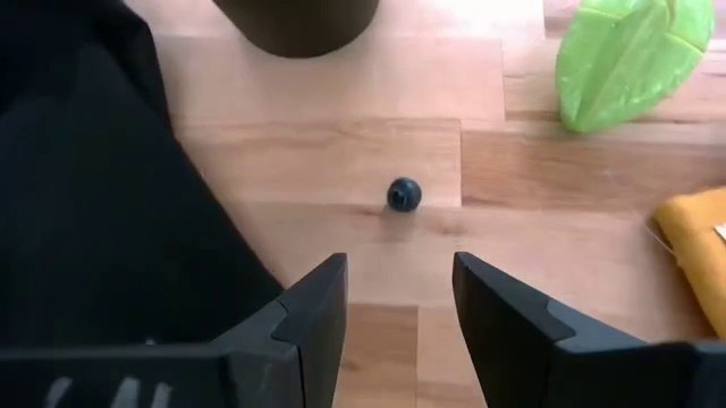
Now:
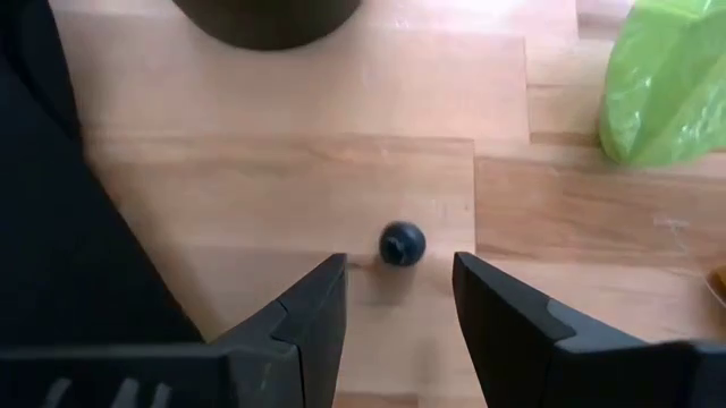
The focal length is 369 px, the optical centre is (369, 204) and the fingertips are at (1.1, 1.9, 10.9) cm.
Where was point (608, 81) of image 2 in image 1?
[558, 68]
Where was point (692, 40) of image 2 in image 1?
[616, 34]
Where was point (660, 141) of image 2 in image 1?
[595, 112]
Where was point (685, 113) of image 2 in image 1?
[611, 89]
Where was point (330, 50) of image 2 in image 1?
[350, 56]
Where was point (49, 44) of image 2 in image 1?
[150, 58]
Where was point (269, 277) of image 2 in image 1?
[307, 223]
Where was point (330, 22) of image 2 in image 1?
[350, 34]
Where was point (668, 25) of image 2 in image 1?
[600, 24]
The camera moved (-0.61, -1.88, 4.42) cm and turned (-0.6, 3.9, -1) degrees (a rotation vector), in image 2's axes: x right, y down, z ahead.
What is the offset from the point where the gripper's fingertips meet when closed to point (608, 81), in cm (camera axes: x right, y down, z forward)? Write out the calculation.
Same point in image 1: (558, 68)
Lens distortion: small
Corrected for the turn = (558, 68) rotated by (0.6, -3.9, 1) degrees = (530, 71)
Parallax in x = 530 - 608 = -78 px
Pixels from centre = 530 - 369 = 161 px
Depth = (focal length × move right - pixels from centre × move ahead) / parallax = (369 × (-0.61) - 161 × 4.42) / (-78) = (-225.09 - 711.62) / (-78) = -936.71 / (-78) = 12.0 cm
Right of the camera ≈ 7.9 cm
Down from the camera ≈ -4.1 cm
From the fingertips = (right, down, depth) - fingertips = (7.9, -4.1, 12.0) - (1.1, 1.9, 10.9) = (6.8, -6.0, 1.1) cm
Between the fingers? no
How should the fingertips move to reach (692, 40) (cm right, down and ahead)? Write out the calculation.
Same point in image 1: (616, 34)
Lens distortion: small
Corrected for the turn = (616, 34) rotated by (0.6, -3.9, 1) degrees = (585, 40)
Parallax in x = 585 - 692 = -107 px
Pixels from centre = 585 - 369 = 216 px
Depth = (focal length × move right - pixels from centre × move ahead) / parallax = (369 × (-0.61) - 216 × 4.42) / (-107) = (-225.09 - 954.72) / (-107) = -1179.81 / (-107) = 11.0 cm
Right of the camera = (x - centre x) × depth / focal length = (692 - 369) × 11.0 / 369 = 9.6 cm
Down from the camera = (y - centre y) × depth / focal length = (40 - 204) × 11.0 / 369 = -4.9 cm
From the fingertips = (right, down, depth) - fingertips = (9.6, -4.9, 11.0) - (1.1, 1.9, 10.9) = (8.5, -6.8, 0.1) cm
Between the fingers? no
